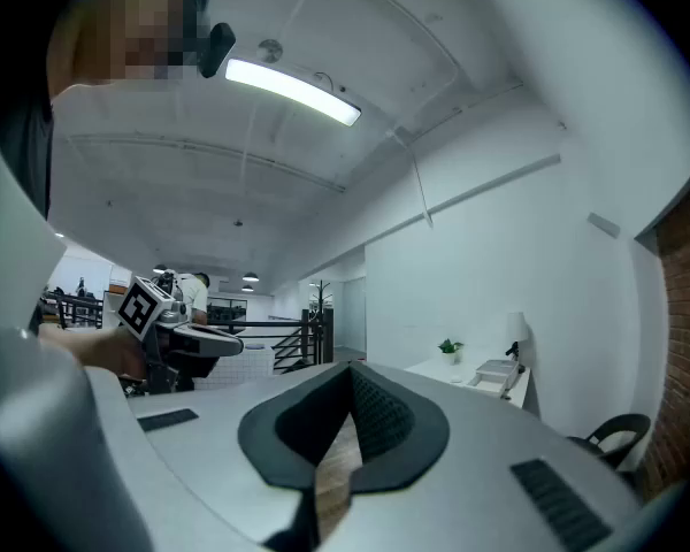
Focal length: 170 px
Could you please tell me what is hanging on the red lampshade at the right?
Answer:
The lampshade is white, not red.
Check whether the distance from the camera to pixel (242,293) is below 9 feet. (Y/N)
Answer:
N
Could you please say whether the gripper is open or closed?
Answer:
The gripper appears closed, with its finger tips meeting.
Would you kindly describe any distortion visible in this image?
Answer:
Strong fisheye distortion with dark corners.
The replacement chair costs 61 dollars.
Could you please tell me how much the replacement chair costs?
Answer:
61 dollars
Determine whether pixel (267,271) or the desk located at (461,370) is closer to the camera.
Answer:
the desk located at (461,370)
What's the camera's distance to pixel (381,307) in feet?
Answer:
6.7 feet
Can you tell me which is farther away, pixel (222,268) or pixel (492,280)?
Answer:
pixel (222,268)
